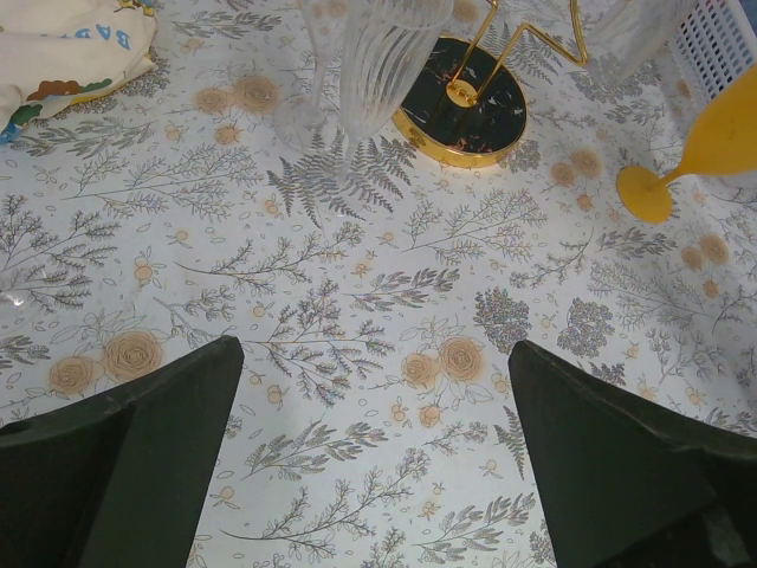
Q: Turned upside down by a half turn, would the image show the yellow goblet in its left half?
A: yes
Q: If the camera had to dodge the patterned cloth at 161,204, which way should it dodge, right or left?
A: right
Q: Is 'go right' good advice for getting the gripper to the yellow goblet, judging by the camera view?
A: yes
Q: Would the centre of the photo get closer to the patterned cloth at 161,204 if the patterned cloth at 161,204 were nudged slightly rightward?
A: yes
